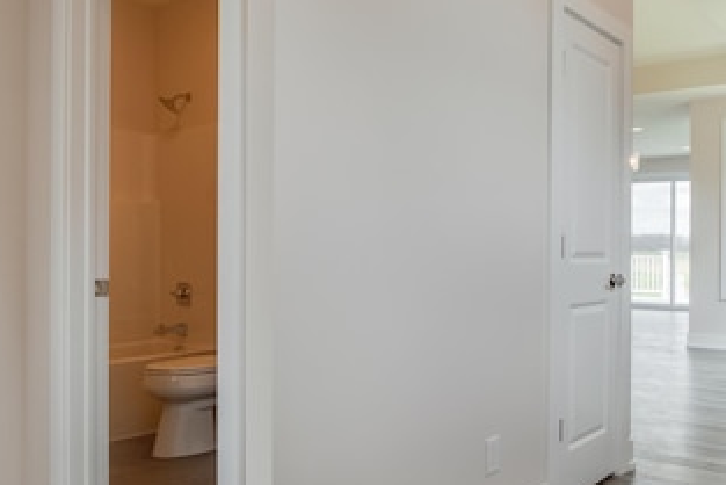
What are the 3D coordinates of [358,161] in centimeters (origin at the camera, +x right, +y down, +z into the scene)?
(0, -20, 185)

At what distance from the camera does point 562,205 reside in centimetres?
262

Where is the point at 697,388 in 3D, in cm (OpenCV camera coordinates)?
(258, 113, 496)

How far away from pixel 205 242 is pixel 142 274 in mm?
571

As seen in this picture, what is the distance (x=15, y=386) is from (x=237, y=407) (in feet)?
4.07

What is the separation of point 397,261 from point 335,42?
23.0 inches

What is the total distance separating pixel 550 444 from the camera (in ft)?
8.34

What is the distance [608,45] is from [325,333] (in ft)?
6.69

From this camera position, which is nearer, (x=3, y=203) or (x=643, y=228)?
(x=3, y=203)

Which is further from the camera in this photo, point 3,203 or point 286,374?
point 3,203

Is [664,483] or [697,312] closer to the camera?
[664,483]

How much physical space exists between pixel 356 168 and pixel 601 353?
163 centimetres

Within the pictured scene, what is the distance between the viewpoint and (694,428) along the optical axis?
3.80 metres

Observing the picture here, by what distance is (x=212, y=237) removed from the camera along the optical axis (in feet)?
14.6

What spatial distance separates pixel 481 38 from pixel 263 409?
138cm

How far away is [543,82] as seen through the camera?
2562mm

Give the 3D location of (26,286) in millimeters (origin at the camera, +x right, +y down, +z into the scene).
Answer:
(-1127, 165, 2571)

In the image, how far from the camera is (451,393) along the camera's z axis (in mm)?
2095

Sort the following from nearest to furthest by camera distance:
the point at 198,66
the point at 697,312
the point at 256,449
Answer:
the point at 256,449 < the point at 198,66 < the point at 697,312

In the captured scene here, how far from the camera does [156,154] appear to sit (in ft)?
16.1

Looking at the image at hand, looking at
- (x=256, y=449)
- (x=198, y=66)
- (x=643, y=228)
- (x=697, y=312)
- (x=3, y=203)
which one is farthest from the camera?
(x=643, y=228)

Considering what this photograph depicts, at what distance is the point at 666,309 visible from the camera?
1125cm

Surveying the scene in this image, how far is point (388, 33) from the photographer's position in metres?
1.97
